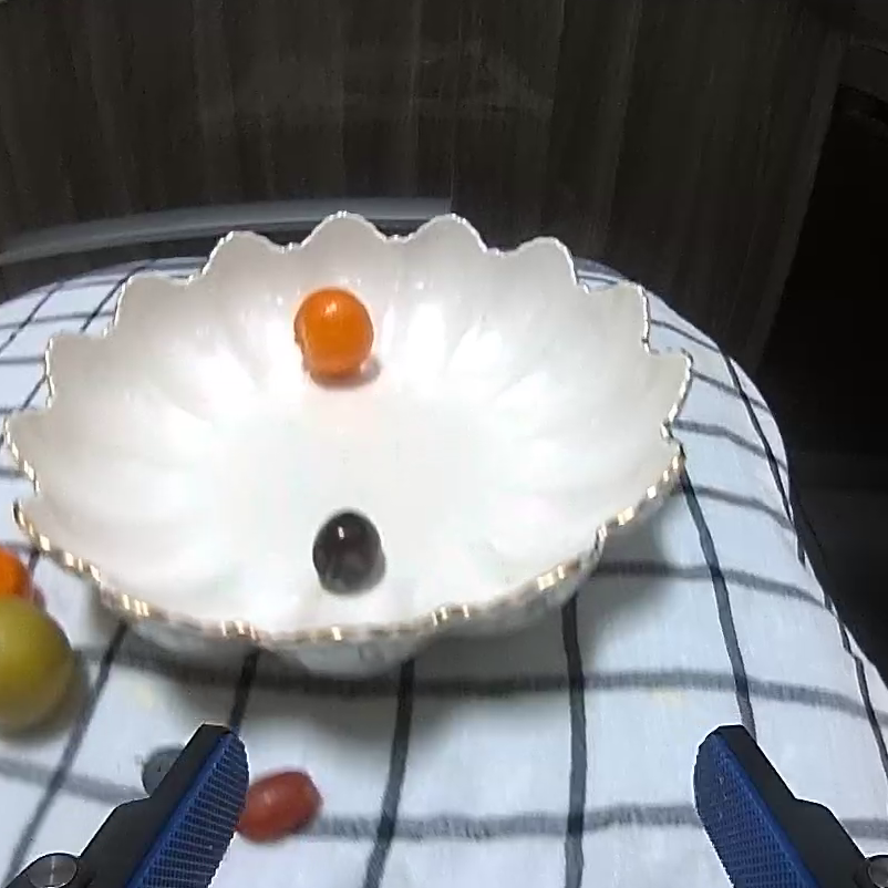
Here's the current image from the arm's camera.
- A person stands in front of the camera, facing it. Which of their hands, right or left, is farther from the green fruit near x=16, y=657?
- left
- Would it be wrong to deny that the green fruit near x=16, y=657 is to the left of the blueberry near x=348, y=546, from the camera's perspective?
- yes
